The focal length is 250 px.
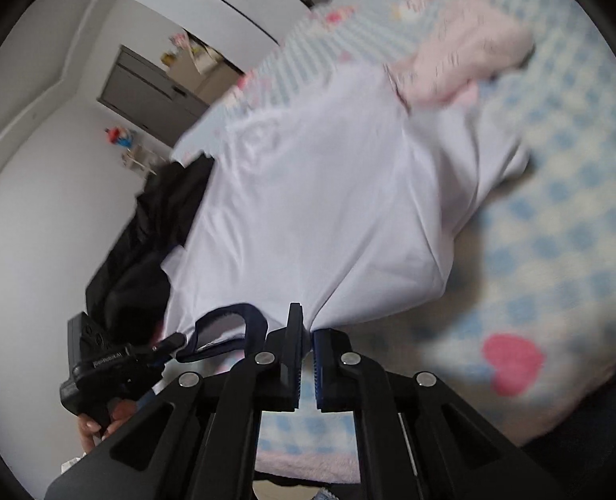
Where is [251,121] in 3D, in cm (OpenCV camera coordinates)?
(-12.2, -28.0, 46.9)

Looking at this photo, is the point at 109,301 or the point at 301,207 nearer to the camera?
the point at 301,207

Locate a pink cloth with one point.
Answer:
[465, 57]

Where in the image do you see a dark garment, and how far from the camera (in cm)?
(147, 244), 46.4 cm

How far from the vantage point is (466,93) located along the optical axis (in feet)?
0.511

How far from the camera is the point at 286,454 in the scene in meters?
0.135

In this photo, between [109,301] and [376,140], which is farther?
[109,301]

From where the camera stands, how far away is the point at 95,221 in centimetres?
168.7

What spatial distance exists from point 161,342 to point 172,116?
119.20 inches

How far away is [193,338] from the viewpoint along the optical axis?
0.751ft

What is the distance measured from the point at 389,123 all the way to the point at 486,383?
0.220 meters

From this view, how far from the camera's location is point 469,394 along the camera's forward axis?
0.276 feet

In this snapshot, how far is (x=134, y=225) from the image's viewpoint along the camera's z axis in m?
0.583

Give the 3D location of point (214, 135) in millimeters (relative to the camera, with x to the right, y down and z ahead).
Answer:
(-424, -521, 963)

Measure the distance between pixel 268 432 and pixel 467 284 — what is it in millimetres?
178

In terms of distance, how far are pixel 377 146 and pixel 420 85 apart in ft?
0.329

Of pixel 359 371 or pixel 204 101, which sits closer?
pixel 359 371

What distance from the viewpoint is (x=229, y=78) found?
167.7cm

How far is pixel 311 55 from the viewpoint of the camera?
1.544ft
